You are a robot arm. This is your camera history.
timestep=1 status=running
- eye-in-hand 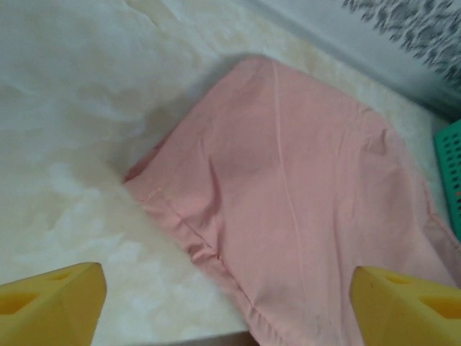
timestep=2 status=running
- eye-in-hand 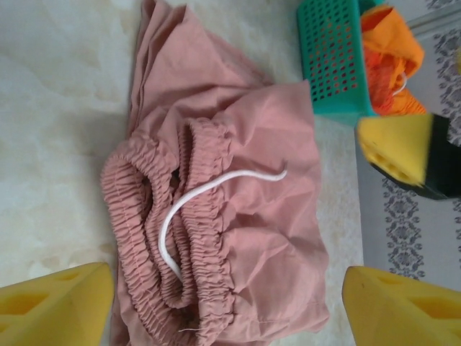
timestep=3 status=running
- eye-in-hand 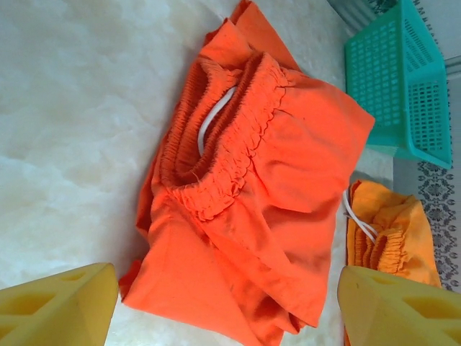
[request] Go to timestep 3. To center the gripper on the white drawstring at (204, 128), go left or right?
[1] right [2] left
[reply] [2]
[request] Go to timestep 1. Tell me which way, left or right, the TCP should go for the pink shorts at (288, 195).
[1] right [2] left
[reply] [1]
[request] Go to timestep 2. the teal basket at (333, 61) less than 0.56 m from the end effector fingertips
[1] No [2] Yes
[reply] [2]
